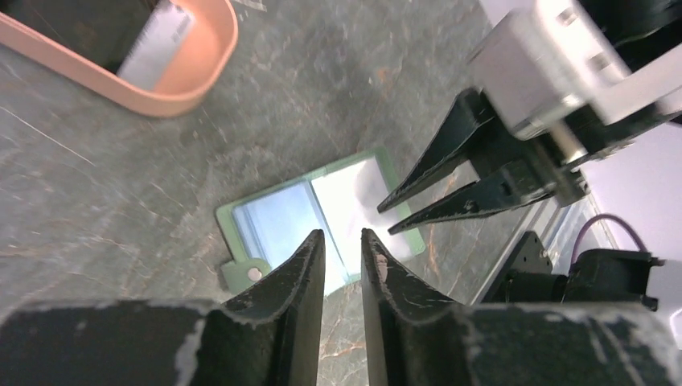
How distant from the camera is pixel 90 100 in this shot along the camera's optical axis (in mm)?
228

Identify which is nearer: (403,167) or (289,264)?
(289,264)

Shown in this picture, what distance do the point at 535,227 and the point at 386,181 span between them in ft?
1.03

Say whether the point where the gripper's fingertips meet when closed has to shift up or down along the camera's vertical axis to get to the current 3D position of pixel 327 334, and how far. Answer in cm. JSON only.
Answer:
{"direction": "down", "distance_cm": 10.1}

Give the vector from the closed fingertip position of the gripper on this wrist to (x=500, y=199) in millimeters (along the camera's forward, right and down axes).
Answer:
(36, 84, -16)

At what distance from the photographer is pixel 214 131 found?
0.27m

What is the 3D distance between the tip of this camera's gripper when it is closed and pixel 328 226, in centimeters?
15.5

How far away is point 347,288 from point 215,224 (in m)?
0.13

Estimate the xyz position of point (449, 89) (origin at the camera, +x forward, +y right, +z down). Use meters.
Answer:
(0.437, 0.129, -0.132)

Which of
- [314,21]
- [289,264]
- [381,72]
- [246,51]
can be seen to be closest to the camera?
[289,264]

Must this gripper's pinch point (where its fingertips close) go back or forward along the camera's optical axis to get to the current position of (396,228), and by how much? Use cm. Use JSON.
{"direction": "forward", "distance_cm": 10.8}

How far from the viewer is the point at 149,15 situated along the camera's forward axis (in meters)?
0.25

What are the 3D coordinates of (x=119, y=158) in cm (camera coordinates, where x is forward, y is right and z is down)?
(23.2, -15.3, -2.4)

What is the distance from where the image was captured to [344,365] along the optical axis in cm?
30.0

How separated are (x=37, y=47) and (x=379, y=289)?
0.23m

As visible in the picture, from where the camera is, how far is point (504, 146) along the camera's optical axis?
0.19m

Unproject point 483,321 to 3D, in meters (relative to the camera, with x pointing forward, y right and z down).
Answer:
(0.033, 0.013, 0.012)

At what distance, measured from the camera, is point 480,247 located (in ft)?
1.39

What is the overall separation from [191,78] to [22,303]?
176 mm

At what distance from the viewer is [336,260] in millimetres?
301

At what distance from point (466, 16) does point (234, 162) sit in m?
0.40

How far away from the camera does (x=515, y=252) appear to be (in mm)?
453

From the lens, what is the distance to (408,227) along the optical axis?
25.2cm

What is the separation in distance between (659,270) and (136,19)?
1.550 ft

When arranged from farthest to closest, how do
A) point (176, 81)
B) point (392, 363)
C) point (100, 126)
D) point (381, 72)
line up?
point (381, 72)
point (176, 81)
point (100, 126)
point (392, 363)

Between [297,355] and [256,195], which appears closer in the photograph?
[297,355]

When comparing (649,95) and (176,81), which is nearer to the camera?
(649,95)
